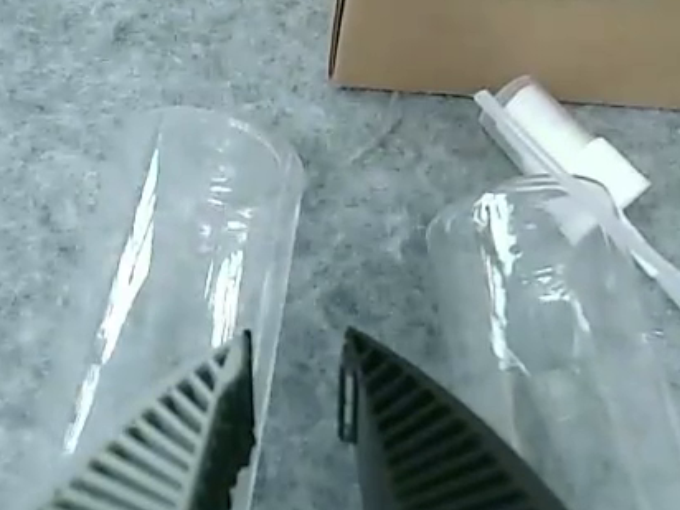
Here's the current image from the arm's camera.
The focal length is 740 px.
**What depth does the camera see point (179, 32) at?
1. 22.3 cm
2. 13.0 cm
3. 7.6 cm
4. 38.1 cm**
1

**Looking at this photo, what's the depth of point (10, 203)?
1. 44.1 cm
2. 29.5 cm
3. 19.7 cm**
3

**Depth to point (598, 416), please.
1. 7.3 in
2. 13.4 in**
1

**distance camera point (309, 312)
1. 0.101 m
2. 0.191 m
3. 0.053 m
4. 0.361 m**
2

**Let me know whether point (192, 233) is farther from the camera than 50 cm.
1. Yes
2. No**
2

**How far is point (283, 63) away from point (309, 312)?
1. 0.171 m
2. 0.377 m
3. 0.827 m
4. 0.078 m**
4

